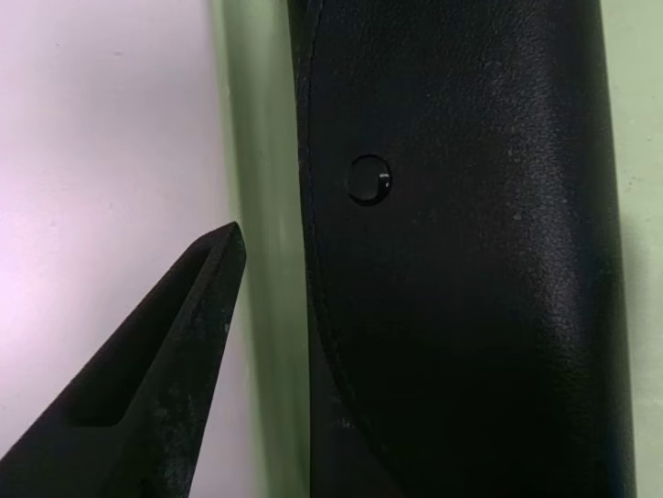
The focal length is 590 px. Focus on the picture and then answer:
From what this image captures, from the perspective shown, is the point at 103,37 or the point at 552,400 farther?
the point at 103,37

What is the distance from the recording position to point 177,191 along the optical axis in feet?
0.533

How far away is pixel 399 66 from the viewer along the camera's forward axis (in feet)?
0.386

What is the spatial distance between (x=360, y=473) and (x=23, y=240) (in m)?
0.110

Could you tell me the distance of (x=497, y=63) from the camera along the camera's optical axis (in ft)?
0.362

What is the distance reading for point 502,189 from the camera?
10.8 cm

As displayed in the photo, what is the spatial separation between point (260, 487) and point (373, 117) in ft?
0.314

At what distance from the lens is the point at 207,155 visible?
0.162m

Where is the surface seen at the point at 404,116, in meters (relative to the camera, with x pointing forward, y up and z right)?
(0.117, 0.026, 0.015)

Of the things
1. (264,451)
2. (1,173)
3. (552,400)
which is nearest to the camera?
(552,400)

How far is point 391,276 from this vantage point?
4.57 inches

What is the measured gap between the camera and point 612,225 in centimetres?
11.1

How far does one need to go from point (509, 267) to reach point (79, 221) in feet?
0.382

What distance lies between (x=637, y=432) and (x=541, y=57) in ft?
0.303

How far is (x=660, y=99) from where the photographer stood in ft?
0.459

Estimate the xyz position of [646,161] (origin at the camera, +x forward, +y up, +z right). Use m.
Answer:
(0.139, 0.022, 0.079)

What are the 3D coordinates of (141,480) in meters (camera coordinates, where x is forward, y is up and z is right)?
(0.077, -0.029, -0.024)

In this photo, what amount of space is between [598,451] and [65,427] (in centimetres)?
8.5

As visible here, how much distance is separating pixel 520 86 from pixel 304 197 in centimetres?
4.9

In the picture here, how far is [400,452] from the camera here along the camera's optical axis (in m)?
0.115

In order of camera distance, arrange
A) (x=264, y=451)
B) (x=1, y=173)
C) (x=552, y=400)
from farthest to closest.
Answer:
(x=1, y=173) > (x=264, y=451) > (x=552, y=400)

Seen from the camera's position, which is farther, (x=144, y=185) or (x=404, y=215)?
(x=144, y=185)

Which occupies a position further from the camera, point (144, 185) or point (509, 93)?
point (144, 185)
